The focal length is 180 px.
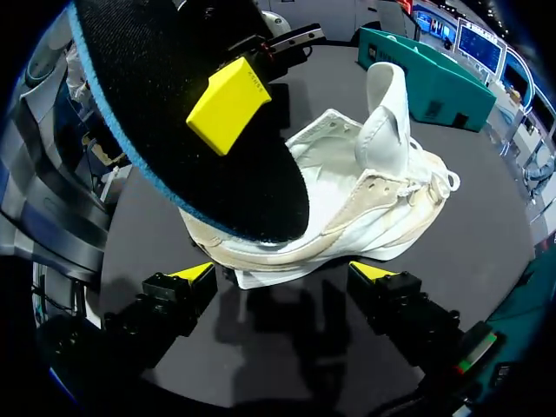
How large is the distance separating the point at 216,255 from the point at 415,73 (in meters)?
0.445

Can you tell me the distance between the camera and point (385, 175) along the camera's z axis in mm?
94

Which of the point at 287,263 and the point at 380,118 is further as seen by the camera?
the point at 287,263

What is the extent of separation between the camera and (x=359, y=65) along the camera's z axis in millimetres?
446

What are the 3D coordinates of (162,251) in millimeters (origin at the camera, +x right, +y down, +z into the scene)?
(-158, 69, 202)

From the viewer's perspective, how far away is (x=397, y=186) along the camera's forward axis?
103 mm

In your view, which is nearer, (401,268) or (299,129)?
(401,268)

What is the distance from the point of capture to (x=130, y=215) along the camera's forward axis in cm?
23.9

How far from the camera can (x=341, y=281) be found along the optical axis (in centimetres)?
16.8

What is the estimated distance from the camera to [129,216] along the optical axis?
0.779ft

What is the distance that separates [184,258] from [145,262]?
0.073m

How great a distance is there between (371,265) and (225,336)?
172mm

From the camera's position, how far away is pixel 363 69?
16.72 inches

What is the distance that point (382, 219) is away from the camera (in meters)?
0.121

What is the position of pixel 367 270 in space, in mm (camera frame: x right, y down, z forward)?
(54, 45, 102)

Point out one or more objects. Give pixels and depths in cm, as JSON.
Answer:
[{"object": "shoe", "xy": [348, 203], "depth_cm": 9.6}]

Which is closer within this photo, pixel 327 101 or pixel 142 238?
pixel 142 238

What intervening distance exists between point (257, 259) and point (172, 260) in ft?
0.509
